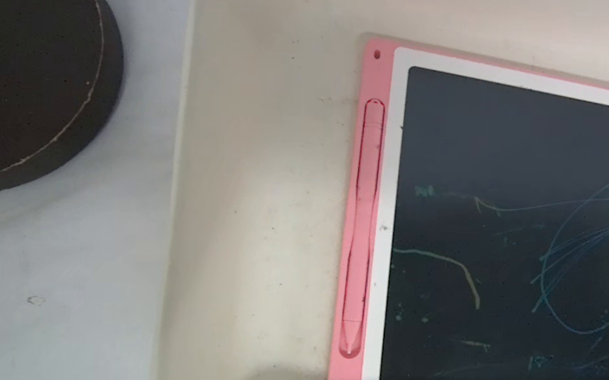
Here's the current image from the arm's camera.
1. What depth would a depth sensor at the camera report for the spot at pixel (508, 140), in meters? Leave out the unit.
0.214
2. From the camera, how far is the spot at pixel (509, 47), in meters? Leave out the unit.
0.230
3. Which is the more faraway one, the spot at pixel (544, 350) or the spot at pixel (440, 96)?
spot at pixel (440, 96)
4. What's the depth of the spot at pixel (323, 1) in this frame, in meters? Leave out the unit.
0.238
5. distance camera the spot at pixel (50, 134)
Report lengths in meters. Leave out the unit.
0.231
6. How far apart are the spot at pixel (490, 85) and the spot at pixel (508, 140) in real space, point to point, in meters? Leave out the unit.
0.030
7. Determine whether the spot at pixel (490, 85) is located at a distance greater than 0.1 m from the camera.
Yes
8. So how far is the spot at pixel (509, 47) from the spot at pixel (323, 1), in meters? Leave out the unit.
0.102
